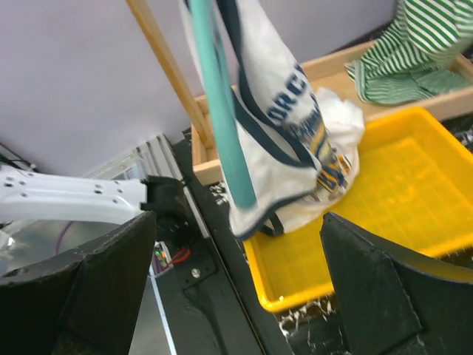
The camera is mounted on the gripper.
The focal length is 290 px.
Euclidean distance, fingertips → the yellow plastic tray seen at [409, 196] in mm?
441 mm
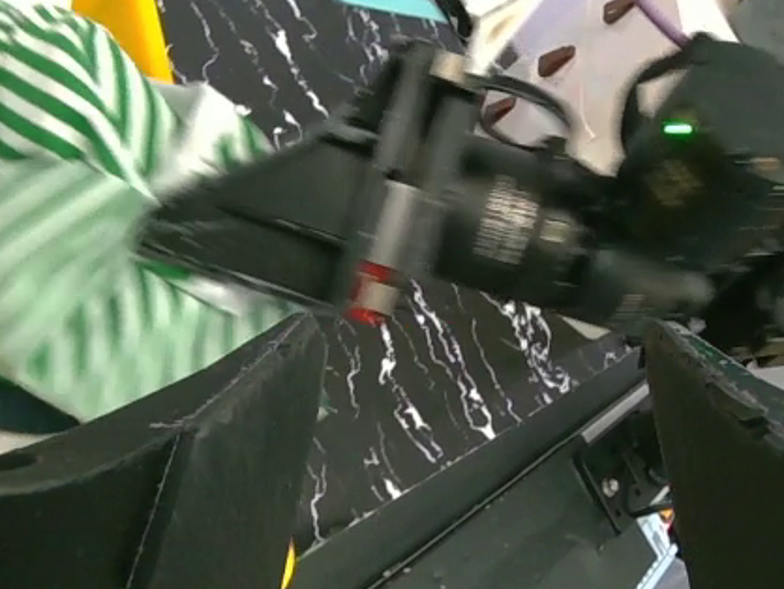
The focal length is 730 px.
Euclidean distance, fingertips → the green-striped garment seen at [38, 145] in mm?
154 mm
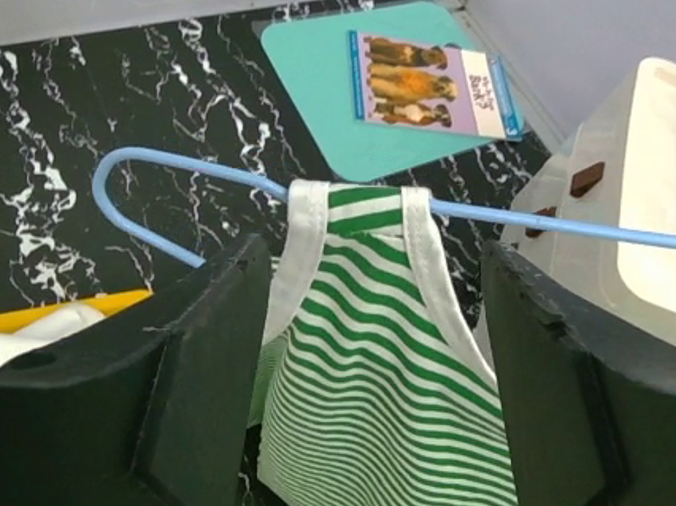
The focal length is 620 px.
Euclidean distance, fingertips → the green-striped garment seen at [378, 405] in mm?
134 mm
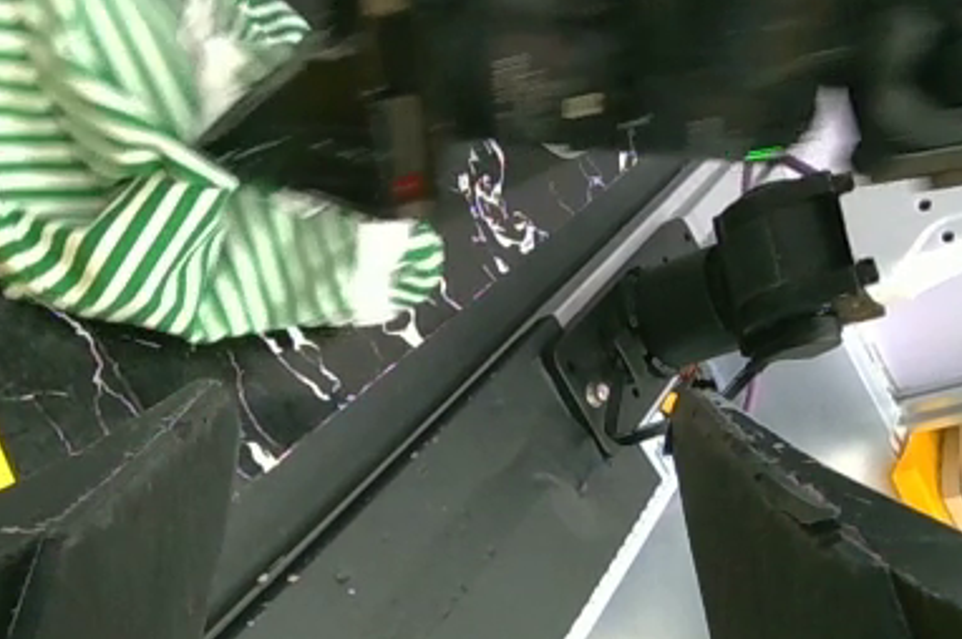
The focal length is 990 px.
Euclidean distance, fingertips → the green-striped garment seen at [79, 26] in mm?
239 mm
